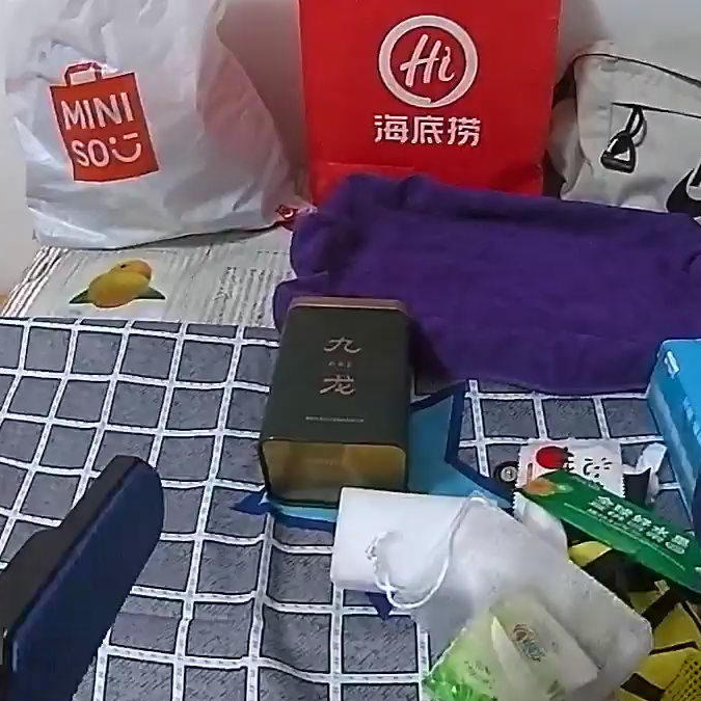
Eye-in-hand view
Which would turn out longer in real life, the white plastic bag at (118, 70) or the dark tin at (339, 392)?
the white plastic bag
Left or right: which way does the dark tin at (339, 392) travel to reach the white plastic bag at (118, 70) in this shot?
left
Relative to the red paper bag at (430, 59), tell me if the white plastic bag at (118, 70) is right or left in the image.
left
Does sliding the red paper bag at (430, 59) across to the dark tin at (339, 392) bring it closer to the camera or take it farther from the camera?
closer
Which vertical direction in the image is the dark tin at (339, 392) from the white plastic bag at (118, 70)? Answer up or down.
down
